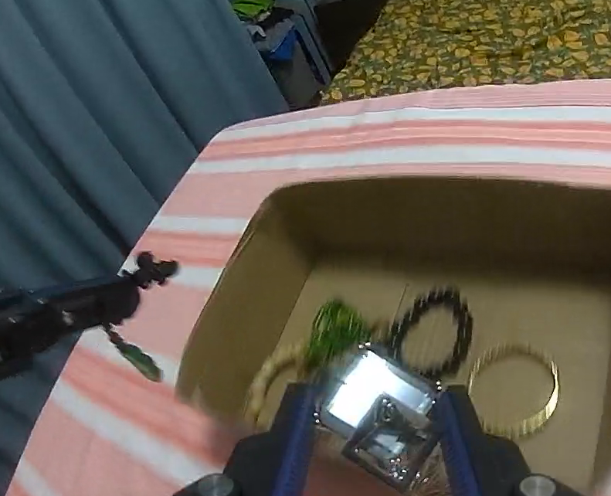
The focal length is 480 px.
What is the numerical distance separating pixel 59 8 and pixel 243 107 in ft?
2.881

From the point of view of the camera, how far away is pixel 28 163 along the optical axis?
4.085 feet

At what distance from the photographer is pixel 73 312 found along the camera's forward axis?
0.605ft

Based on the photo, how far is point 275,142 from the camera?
26.19 inches

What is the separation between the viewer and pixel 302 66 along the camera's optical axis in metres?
2.208

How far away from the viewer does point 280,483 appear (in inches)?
3.18

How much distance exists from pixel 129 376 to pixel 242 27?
5.685ft

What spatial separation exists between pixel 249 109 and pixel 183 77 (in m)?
0.338

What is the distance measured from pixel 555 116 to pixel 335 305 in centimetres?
32.7

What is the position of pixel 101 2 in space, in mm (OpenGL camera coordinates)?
(-756, 870, -1426)

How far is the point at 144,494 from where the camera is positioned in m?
0.364

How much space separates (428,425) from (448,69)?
4.021 feet

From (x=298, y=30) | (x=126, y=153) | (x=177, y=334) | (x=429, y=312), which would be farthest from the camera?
(x=298, y=30)

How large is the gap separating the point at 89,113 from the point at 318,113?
1.110 meters

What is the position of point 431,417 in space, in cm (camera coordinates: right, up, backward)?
(3.1, -4.3, -11.1)

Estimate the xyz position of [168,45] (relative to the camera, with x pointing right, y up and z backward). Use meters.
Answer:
(-0.537, 0.757, -1.629)

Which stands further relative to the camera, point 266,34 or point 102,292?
point 266,34

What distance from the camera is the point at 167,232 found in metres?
0.625

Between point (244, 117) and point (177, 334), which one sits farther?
point (244, 117)

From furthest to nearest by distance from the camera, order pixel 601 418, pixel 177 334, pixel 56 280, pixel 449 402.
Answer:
1. pixel 56 280
2. pixel 177 334
3. pixel 601 418
4. pixel 449 402

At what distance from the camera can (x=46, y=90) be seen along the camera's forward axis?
127.8 cm

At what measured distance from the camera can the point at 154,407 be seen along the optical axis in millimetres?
426
